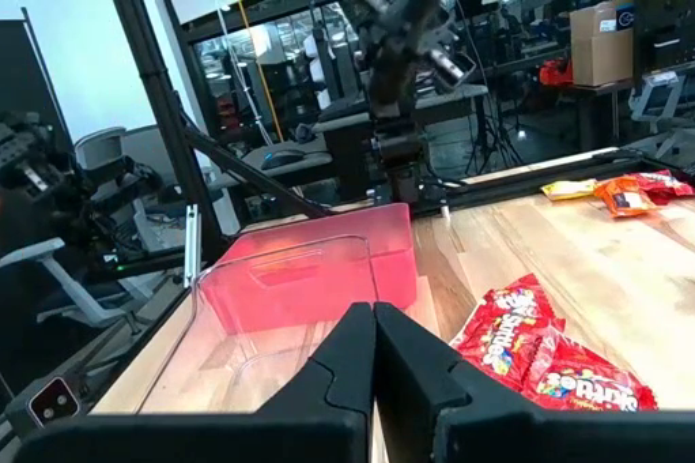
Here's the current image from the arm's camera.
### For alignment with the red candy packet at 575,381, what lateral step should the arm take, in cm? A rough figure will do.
15cm to the right

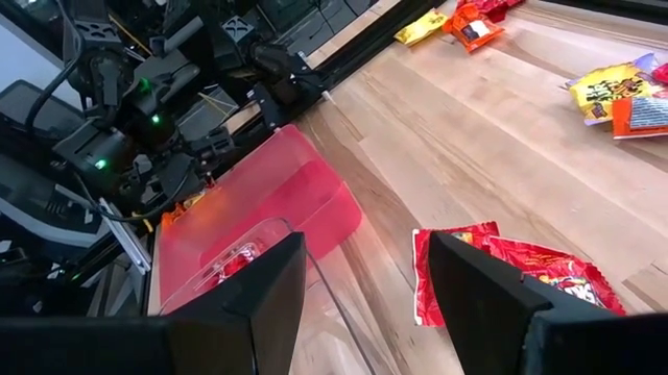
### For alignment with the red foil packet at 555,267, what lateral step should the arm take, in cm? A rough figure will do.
15cm to the right

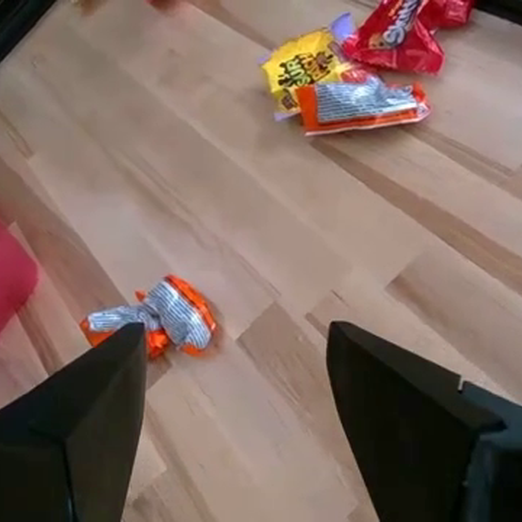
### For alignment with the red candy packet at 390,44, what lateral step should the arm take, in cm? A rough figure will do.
12cm to the right

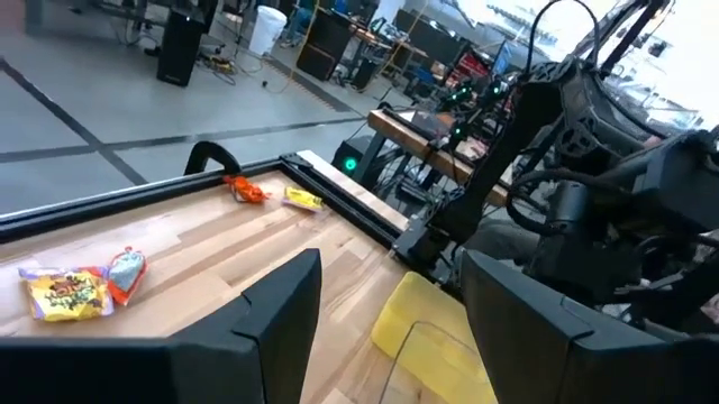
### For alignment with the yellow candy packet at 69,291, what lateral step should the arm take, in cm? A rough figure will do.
30cm to the left

